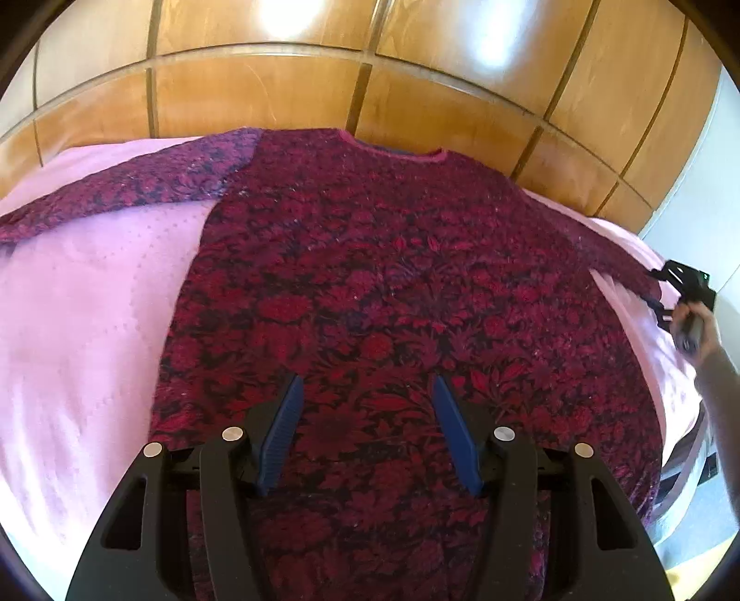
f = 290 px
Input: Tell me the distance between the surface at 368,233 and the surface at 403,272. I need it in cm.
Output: 4.2
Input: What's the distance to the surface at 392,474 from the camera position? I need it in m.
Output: 0.109
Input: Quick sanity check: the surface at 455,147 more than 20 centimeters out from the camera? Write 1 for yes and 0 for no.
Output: 1
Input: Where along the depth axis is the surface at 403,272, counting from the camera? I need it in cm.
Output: 18.4
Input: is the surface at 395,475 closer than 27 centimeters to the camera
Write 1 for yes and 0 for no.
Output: 1
